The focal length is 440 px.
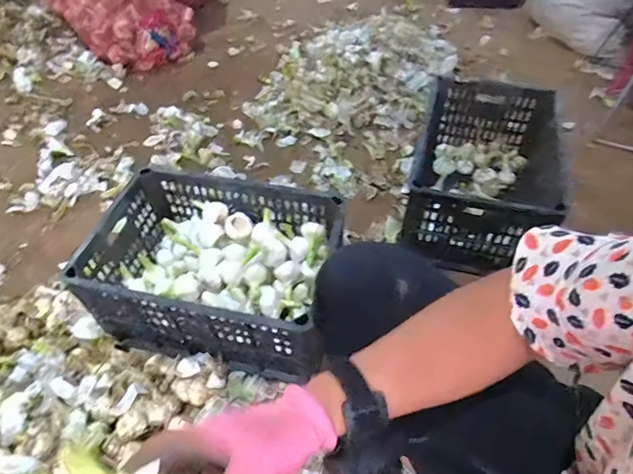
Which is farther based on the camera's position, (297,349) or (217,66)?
(217,66)

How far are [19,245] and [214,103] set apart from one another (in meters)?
0.694

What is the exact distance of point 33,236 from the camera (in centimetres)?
105.6

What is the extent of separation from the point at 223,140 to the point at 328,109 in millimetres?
331

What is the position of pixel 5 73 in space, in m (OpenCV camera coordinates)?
(-1.004, -0.526, 1.406)

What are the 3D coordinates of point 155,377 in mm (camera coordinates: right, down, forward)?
(-305, 266, 826)

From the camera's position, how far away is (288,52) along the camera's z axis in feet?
5.035

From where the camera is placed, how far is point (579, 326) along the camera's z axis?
1.025 feet

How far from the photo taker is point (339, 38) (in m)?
1.405

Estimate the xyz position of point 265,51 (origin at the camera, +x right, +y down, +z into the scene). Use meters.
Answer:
(-0.178, -0.654, 1.532)

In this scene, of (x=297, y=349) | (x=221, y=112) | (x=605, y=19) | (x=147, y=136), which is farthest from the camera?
(x=605, y=19)

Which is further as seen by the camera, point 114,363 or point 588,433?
point 114,363

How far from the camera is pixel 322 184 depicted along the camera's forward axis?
1196 mm

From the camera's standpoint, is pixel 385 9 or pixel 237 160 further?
pixel 385 9

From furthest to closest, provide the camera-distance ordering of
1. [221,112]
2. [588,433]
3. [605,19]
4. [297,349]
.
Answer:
[605,19] → [221,112] → [297,349] → [588,433]

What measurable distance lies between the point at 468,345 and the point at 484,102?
0.916 meters

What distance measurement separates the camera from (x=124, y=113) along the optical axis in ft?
4.465

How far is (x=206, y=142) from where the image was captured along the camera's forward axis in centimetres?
127.0

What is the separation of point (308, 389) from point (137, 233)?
2.224ft

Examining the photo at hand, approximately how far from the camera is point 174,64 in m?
1.469

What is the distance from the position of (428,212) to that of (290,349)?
40.7 cm

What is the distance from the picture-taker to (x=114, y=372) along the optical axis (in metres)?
0.824

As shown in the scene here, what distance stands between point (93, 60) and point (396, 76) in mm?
988
